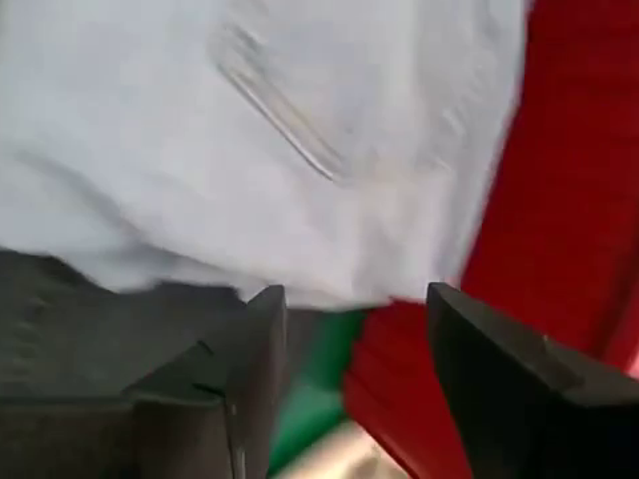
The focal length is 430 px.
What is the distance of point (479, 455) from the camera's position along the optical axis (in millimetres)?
80

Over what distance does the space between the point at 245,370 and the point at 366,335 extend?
1.141 feet

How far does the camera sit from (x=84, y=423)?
33 millimetres

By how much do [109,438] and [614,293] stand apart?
27.7cm

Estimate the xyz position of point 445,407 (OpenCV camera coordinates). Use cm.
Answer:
(9.5, 12.8, 32.7)

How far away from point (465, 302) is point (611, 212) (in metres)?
0.21

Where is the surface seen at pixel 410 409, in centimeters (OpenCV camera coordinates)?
(7.4, 13.9, 35.2)

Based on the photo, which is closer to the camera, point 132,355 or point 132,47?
point 132,47

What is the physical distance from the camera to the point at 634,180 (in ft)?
0.79

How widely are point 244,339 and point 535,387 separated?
4.6 cm

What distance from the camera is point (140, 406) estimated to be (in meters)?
0.04

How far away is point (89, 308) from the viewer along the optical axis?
0.656ft

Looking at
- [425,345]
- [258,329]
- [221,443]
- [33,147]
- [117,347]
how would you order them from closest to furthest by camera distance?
[221,443] → [258,329] → [33,147] → [117,347] → [425,345]

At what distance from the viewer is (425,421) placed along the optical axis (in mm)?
339

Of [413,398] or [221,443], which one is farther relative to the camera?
[413,398]

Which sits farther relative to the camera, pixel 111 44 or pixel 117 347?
pixel 117 347

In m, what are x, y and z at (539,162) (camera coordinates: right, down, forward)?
(0.146, -0.051, 0.287)

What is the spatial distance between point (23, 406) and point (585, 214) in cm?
29.3

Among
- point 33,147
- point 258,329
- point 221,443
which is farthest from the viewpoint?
point 33,147

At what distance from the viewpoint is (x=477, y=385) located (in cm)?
7.9

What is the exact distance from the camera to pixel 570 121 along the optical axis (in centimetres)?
27.3

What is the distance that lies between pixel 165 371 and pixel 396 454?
351mm

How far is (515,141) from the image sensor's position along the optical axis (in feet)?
0.99
